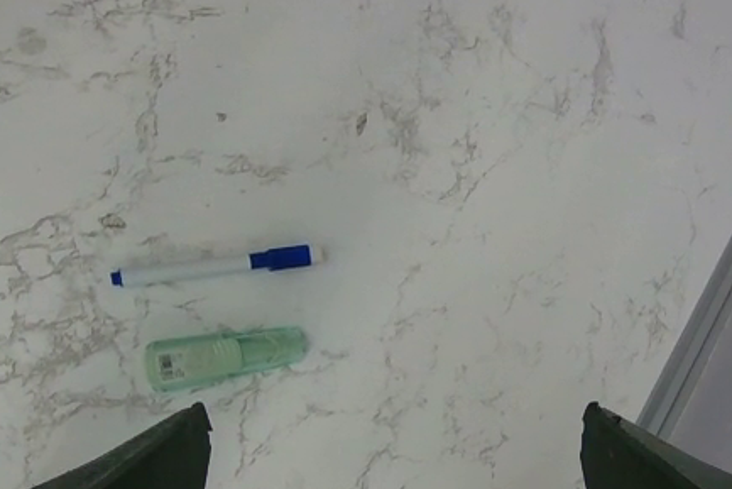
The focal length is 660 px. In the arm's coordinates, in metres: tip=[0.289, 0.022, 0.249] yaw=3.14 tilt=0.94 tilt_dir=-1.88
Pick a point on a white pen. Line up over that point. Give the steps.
White pen: pixel (296, 256)
Spot straight below the gripper: (239, 377)
Offset right in the picture: about 0.031 m
Offset up in the picture: about 0.066 m
Picture right, in the arm's axes = (cos(yaw), sin(yaw)) = (cos(3.14), sin(3.14)) = (-1.000, 0.002)
Picture up, in the arm's axes = (-sin(yaw), cos(yaw)) = (-0.002, -1.000)
Move = offset right * picture right + offset up * picture up = 0.031 * (-1.000, 0.002) + 0.066 * (-0.002, -1.000) = (-0.031, -0.066) m
Goal = tip + move = (0.289, 0.022) + (-0.031, -0.066) = (0.258, -0.044) m
Distance to move = sqrt((-0.031)^2 + (-0.066)^2) = 0.073 m
Lined up already (within 0.02 m)? 0.073 >= 0.02, so no
